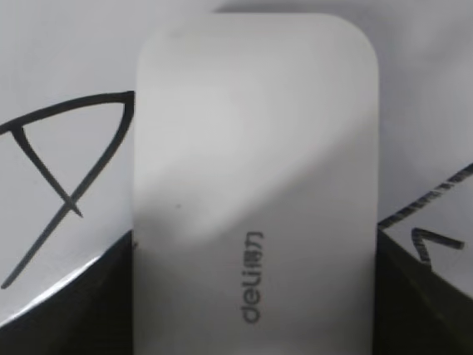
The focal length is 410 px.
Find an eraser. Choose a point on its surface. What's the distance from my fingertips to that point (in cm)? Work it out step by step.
Where the fingertips would meet: at (251, 254), depth ≈ 12.1 cm
Eraser: at (253, 175), depth ≈ 10.0 cm
Forward = object depth − fingertip depth = 10.0 − 12.1 = -2.1 cm
Right of the fingertips ≈ 0.1 cm
Down from the fingertips ≈ -2.4 cm
Total distance = √(forward² + right² + down²) = √((-2.1)² + 0.1² + (-2.4)²) = 3.2 cm
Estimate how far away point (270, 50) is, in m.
0.10
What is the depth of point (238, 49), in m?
0.10
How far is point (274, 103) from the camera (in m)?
0.10
